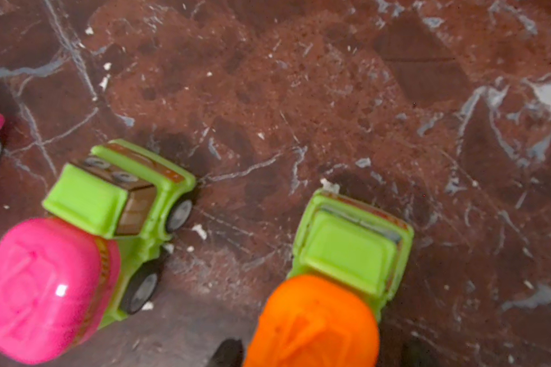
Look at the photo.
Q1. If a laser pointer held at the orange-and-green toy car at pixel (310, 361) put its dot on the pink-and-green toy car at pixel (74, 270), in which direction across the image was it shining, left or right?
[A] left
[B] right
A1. A

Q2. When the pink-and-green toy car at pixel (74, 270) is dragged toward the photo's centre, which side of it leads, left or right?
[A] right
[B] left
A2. A

